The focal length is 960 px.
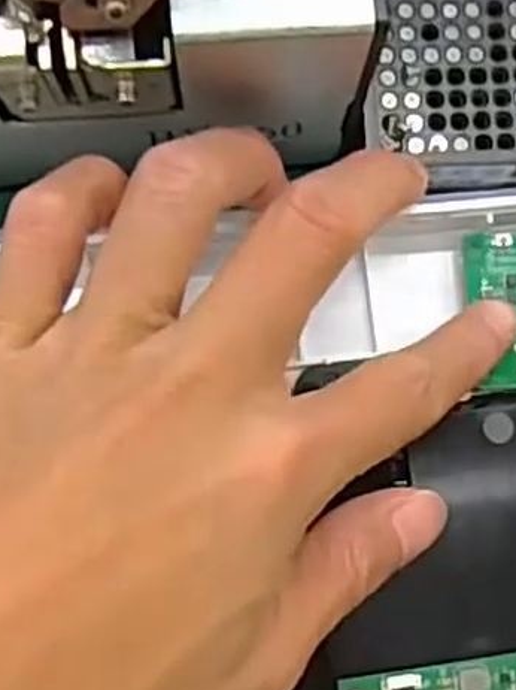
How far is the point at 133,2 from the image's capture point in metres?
0.183

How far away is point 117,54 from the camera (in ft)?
0.624

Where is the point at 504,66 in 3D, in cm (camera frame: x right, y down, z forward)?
(6.5, -7.3, 25.3)

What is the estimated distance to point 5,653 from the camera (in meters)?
0.150

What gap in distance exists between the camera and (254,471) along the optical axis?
0.172m

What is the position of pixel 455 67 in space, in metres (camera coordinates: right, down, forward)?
(0.052, -0.072, 0.253)

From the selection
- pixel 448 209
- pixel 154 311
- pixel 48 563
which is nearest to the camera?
pixel 48 563

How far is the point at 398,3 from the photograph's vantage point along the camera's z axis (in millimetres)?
254

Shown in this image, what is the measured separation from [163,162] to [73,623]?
85 mm

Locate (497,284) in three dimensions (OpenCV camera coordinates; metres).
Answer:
(0.061, -0.015, 0.241)

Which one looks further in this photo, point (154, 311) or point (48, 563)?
point (154, 311)

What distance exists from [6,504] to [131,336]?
1.61 inches

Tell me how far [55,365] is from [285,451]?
0.047 metres

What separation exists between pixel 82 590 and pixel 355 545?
67mm

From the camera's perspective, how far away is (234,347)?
0.182 m

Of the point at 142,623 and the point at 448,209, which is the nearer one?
the point at 142,623

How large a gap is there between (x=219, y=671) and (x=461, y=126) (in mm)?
153

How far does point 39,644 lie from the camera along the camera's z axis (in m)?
0.152

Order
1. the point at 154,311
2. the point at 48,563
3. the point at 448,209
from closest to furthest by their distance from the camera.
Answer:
the point at 48,563 < the point at 154,311 < the point at 448,209

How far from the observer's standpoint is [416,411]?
0.201m

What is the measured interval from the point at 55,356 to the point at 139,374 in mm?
18

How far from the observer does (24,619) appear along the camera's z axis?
0.500 ft
